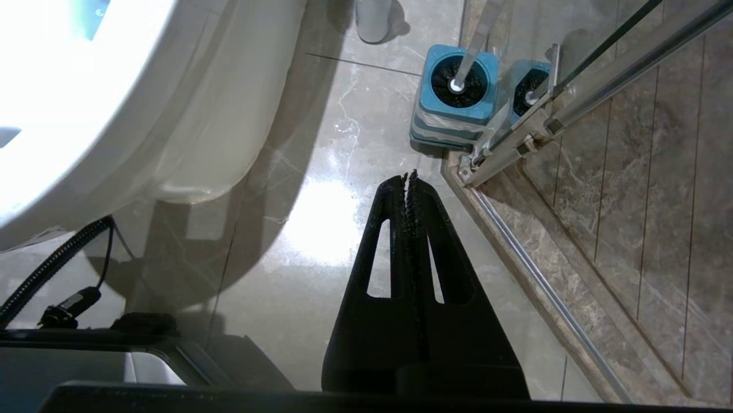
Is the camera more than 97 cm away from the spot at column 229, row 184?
no
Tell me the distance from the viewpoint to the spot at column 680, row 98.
66.8 cm
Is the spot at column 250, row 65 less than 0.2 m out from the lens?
no
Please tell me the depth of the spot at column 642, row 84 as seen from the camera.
67.2 cm
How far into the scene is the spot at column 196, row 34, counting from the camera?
31.2 cm
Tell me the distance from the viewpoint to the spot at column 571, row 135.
64.9 cm
